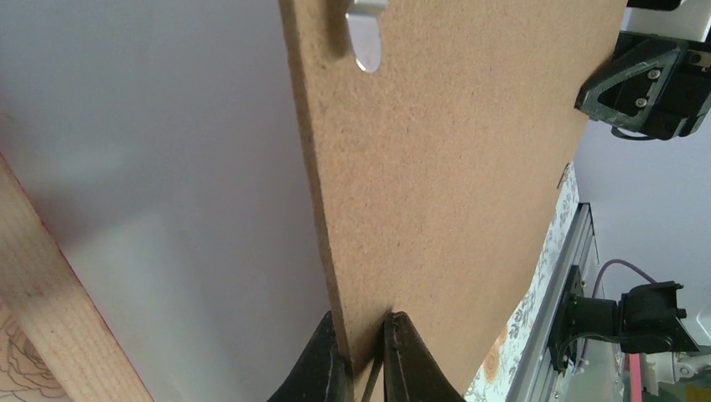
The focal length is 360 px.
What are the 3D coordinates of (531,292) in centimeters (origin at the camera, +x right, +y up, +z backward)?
(22.8, -12.2, -47.2)

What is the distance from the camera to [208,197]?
15.5cm

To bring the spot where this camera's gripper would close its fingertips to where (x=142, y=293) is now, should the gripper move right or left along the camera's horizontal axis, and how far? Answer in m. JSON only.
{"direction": "left", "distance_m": 0.081}

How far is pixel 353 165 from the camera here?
67mm

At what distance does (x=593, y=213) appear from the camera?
78.5 cm

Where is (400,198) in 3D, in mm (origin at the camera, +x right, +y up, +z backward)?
(10, 0, -85)

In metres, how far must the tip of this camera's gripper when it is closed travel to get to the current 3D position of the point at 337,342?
0.022

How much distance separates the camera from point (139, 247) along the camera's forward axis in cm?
13.4

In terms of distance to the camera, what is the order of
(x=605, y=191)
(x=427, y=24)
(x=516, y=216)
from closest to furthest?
1. (x=427, y=24)
2. (x=516, y=216)
3. (x=605, y=191)

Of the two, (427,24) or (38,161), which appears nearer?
(427,24)

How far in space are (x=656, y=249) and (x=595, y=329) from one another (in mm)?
368

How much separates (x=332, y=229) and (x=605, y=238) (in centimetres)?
92.0

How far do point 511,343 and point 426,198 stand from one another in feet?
1.260

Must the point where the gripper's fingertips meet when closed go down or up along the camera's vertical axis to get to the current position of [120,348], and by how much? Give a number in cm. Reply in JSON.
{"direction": "down", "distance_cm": 1.8}

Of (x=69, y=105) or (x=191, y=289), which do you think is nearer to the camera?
(x=69, y=105)

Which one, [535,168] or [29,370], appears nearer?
[29,370]

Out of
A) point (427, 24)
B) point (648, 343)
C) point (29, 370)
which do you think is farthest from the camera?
point (648, 343)

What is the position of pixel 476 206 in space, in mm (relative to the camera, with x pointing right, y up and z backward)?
(45, -2, -137)

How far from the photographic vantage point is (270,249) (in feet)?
0.579

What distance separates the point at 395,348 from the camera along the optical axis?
0.069 meters

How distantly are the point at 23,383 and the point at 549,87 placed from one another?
235 mm

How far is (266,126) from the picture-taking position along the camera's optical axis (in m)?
0.179

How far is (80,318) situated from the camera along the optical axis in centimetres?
11.9

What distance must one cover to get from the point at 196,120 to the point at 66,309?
0.270ft

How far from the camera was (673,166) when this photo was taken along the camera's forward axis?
66.4cm

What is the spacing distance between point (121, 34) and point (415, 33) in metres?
0.119

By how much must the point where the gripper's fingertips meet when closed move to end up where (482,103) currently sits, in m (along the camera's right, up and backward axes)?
(0.037, 0.064, -0.017)
